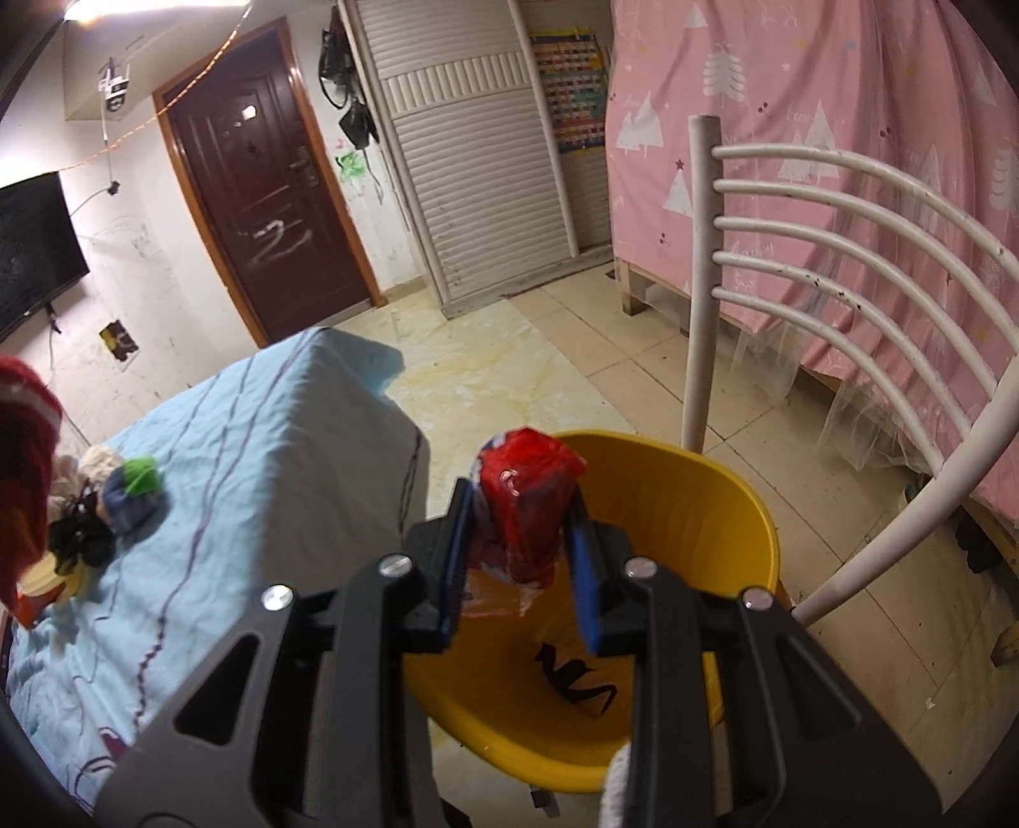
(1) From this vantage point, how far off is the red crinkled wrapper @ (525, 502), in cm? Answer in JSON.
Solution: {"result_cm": 10}
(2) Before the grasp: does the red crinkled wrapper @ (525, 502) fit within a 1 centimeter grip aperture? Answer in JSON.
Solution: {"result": false}
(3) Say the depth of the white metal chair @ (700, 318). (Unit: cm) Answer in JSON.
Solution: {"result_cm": 37}
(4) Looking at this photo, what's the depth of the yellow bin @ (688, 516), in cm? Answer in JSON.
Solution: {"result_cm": 28}
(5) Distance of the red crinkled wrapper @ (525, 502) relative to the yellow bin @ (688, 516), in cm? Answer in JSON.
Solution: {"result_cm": 23}
